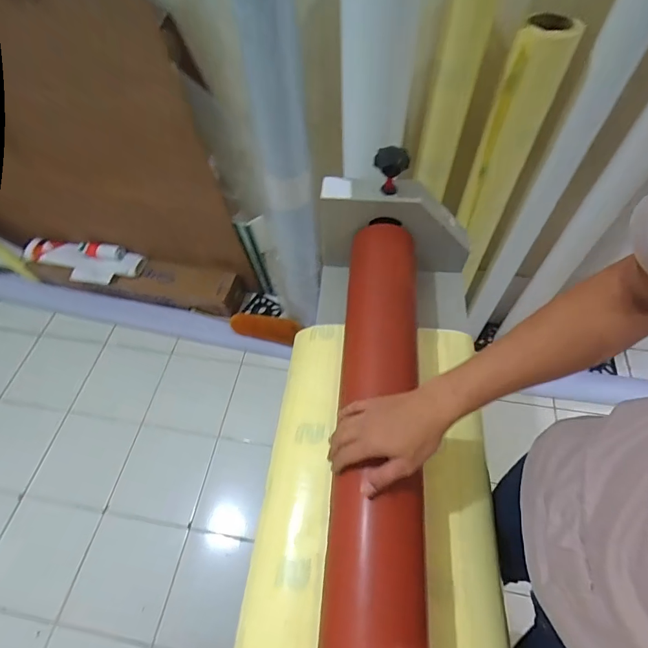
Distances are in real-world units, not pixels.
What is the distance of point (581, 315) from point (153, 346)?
159.5cm

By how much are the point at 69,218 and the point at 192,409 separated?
91.3 cm

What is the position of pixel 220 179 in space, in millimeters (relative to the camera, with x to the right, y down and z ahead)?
(-305, -427, 1135)

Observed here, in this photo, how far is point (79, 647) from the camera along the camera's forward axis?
107.6cm

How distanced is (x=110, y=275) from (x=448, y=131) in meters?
1.399

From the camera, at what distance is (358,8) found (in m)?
0.737

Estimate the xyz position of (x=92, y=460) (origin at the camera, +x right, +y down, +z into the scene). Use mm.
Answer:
(-787, 463, 1306)

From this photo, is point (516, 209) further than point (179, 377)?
No

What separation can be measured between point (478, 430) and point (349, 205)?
442 millimetres

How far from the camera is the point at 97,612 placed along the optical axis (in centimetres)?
112.0

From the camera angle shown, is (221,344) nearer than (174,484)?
No

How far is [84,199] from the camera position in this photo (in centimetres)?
139.3

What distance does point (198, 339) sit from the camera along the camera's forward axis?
162.2 cm

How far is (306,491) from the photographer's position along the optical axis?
59.2cm

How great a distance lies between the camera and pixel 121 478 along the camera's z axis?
1326 mm

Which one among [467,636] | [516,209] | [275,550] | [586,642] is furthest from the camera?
[516,209]

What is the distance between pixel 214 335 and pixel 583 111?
1.381 m

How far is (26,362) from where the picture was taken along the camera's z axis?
1568 millimetres

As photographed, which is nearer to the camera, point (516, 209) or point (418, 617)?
point (418, 617)

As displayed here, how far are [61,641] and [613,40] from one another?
6.491 ft

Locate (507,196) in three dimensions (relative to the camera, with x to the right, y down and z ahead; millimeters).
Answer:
(504, -351, 1054)

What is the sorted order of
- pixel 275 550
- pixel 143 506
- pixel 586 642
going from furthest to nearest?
1. pixel 143 506
2. pixel 275 550
3. pixel 586 642

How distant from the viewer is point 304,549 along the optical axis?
551 mm
